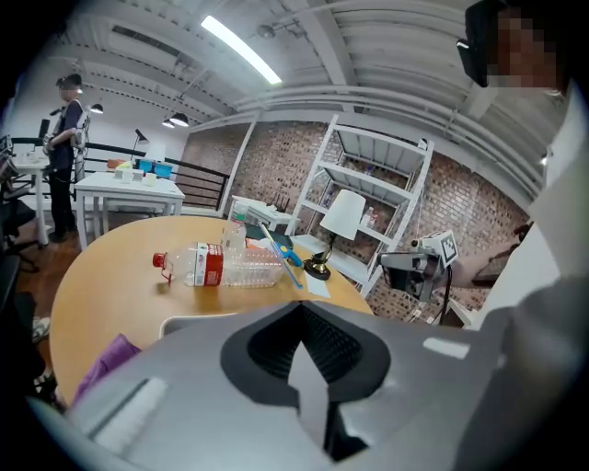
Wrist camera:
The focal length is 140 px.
Q1. Range to the plastic bottle @ column 225, row 264? In metres, please.
A1. ~0.30 meters.

Q2. So how far away from us is the spot at pixel column 402, row 283 in this picture? In metres, please.
A2. ~0.27 meters.

Q3. Which of these two is further from the camera: the spot at pixel column 304, row 179, the spot at pixel column 240, row 162?
A3. The spot at pixel column 240, row 162.

Q4. More than 5.8 meters between the camera and the spot at pixel column 248, row 141?
A4. No.

Q5. Could you work out the distance between the plastic bottle @ column 225, row 264 and the spot at pixel column 240, row 162? In metres, please.
A5. ~3.24 meters.

Q6. Please tell me the depth of the spot at pixel column 219, row 295 as seen from the camera. In metres, please.
A6. ~0.30 meters.

